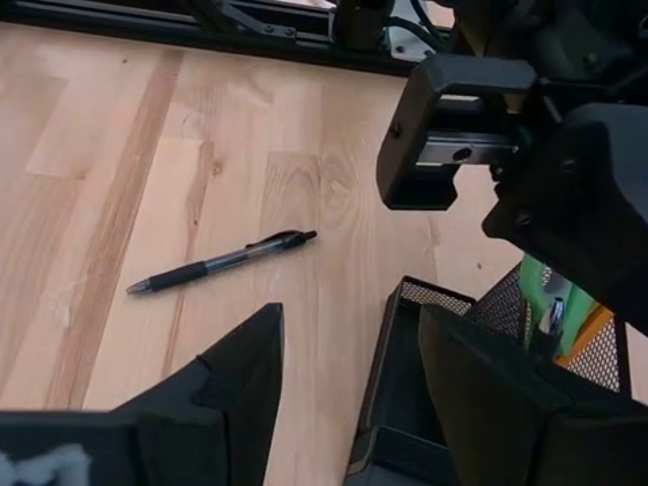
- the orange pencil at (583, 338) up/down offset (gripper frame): down: 71 mm
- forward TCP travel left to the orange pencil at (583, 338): 101 mm
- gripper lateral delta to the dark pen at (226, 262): left: 70 mm
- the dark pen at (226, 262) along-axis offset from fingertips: 194 mm
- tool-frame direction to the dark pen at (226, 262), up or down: down
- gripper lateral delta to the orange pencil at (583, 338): right: 134 mm
